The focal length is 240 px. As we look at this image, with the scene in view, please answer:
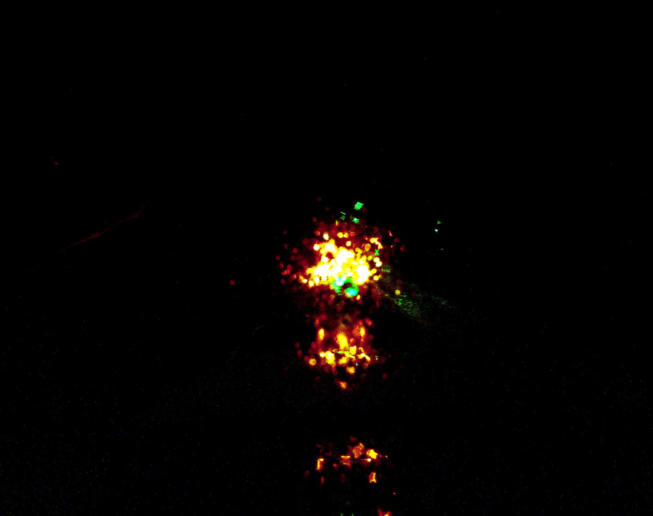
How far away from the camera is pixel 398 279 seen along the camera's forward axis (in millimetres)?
13342

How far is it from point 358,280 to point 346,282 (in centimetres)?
41

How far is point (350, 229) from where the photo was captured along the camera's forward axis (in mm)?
53567

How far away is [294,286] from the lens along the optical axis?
12911mm

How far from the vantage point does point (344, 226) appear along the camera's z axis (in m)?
54.0

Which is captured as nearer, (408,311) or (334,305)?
(408,311)

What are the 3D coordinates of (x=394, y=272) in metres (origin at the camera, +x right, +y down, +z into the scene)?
(4.04, 1.00, 15.44)

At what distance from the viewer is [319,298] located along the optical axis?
28.1 ft

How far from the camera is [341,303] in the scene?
26.3ft

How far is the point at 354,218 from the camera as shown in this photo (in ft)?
176

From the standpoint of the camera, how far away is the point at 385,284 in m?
11.8

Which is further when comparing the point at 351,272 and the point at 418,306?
the point at 351,272

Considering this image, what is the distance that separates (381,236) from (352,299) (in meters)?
23.3

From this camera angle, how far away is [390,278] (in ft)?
48.0

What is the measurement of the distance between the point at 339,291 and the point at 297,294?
7.85 ft

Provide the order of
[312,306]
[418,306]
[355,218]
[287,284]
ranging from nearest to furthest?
[418,306]
[312,306]
[287,284]
[355,218]

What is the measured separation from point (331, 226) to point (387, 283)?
4322 centimetres

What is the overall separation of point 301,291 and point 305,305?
297 centimetres

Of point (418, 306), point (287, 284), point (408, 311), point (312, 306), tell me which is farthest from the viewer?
point (287, 284)

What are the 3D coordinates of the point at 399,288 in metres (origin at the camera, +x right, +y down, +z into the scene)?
(2.86, 1.33, 10.19)

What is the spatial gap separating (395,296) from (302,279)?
9419 millimetres

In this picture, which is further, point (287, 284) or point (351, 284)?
point (287, 284)

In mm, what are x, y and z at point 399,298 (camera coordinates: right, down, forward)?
(2231, 1347, 7972)
